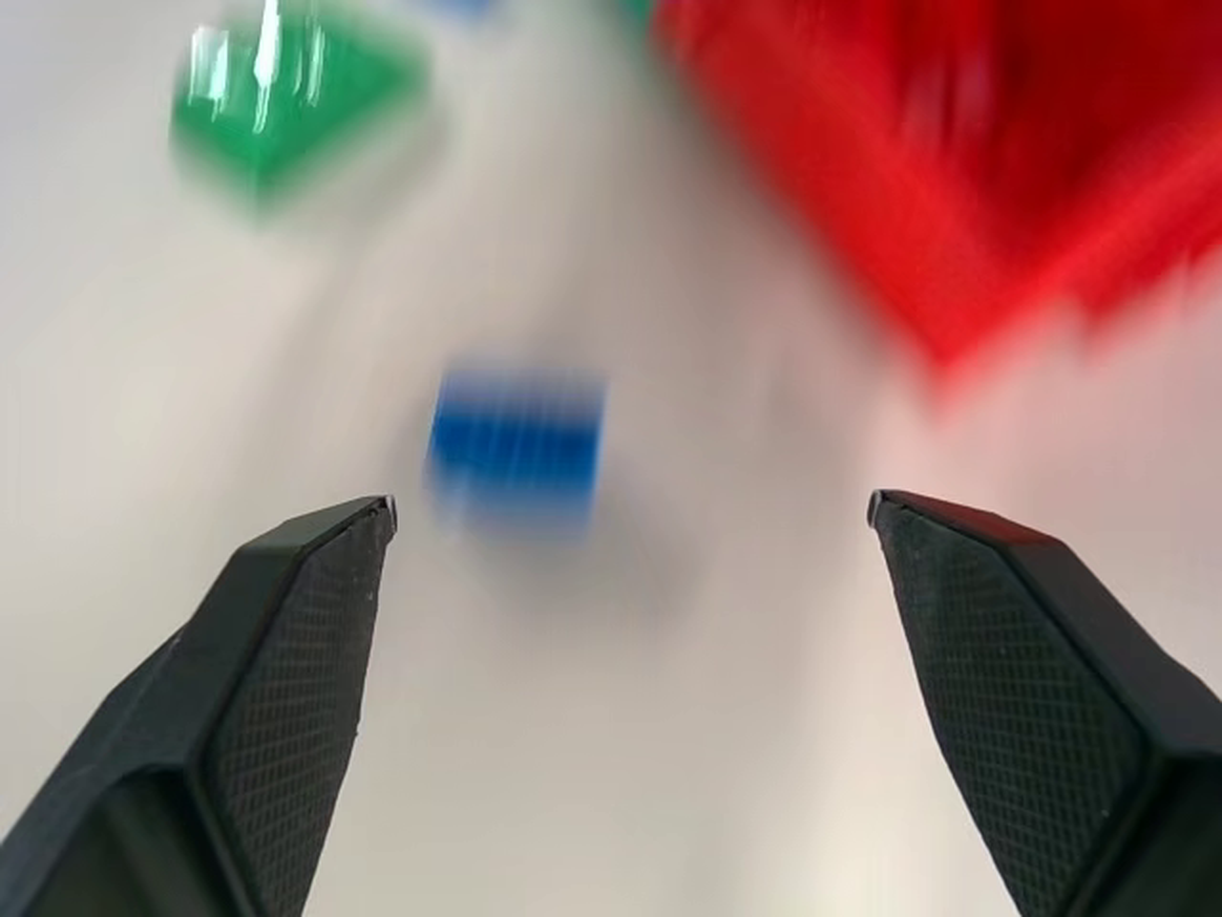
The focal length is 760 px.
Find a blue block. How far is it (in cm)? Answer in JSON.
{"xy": [516, 442], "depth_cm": 15.1}
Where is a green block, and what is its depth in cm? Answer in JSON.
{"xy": [287, 96], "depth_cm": 18.9}
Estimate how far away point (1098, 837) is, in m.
0.060
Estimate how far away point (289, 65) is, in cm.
19.0
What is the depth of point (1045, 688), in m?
0.066
